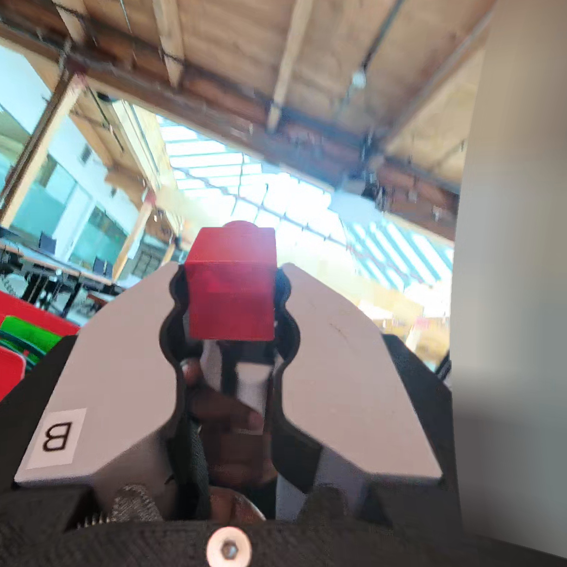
Query: Which would the camera see as farther away: the surface at (375, 26) or the surface at (180, 481)?
Result: The surface at (375, 26)
Query: The surface at (252, 135) from the red block located at (230, 298), distance? Measure in feet.
Result: Around 16 feet
Query: Say which is more distant from the camera: the surface at (252, 135) or the red block located at (230, 298).
Result: The surface at (252, 135)
Query: Need to know how much deeper the surface at (379, 170) is than the surface at (162, 419). Measure in feet.
Result: Around 15 feet
Query: What's the distance from my viewpoint to the surface at (34, 261)? Measure in feet.
Result: Around 10 feet
Query: Checking: how far is the surface at (395, 19) from my camera right now? Measure in feet.
Result: Around 10 feet
